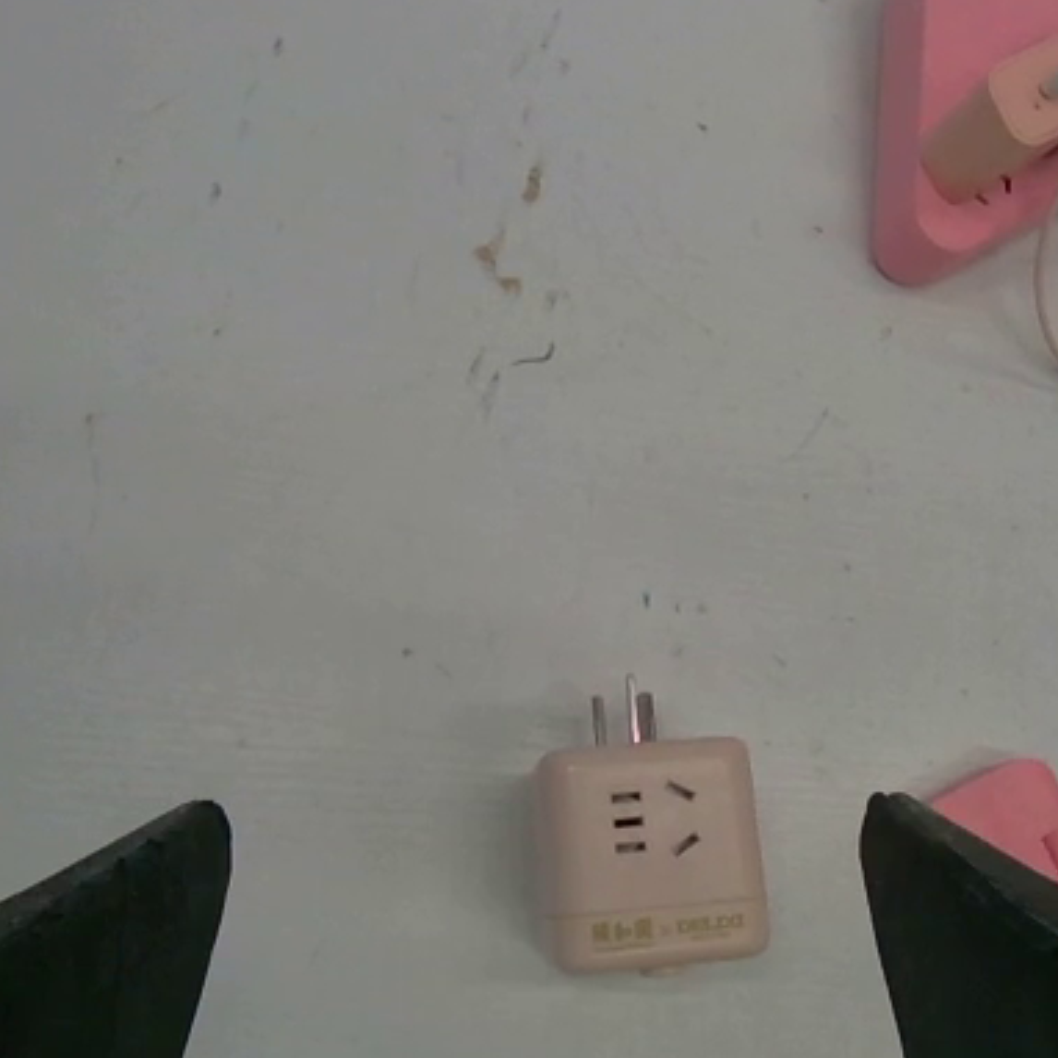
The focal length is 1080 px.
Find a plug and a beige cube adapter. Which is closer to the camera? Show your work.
Plug: at (1042, 98), depth ≈ 32.6 cm
Beige cube adapter: at (649, 821), depth ≈ 27.6 cm
Comparison: 27.6 < 32.6
Answer: beige cube adapter
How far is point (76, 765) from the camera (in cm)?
31.2
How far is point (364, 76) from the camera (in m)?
0.377
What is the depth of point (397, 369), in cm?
35.4
